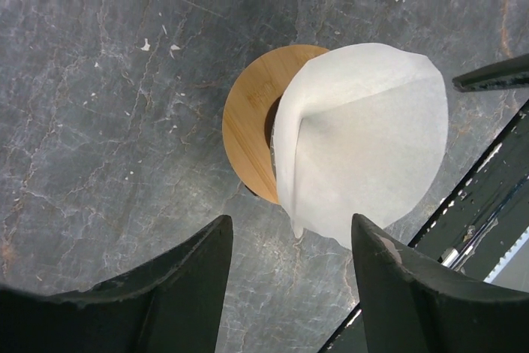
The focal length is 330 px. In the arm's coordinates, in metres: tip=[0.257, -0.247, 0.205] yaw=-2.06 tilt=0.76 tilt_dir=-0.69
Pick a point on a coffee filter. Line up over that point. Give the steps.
Coffee filter: at (362, 143)
Going straight down, the gripper lands at: (268, 188)
Offset right in the image ≈ 0.051 m
Offset up in the image ≈ 0.034 m
Image right, in the arm's axes = (cos(yaw), sin(yaw)) = (cos(-2.06), sin(-2.06)) = (-0.470, -0.883)
Image up, in the arm's axes = (-sin(yaw), cos(yaw)) = (0.883, -0.470)
Move = offset right * image right + offset up * image up = 0.051 * (-0.470, -0.883) + 0.034 * (0.883, -0.470) = (0.006, -0.061) m
Goal = tip + move = (0.257, -0.247) + (0.006, -0.061) = (0.263, -0.308) m
Length of the move = sqrt(0.006^2 + (-0.061)^2) = 0.061 m
Lined up before moving (within 0.02 m)? 0.061 >= 0.02, so no
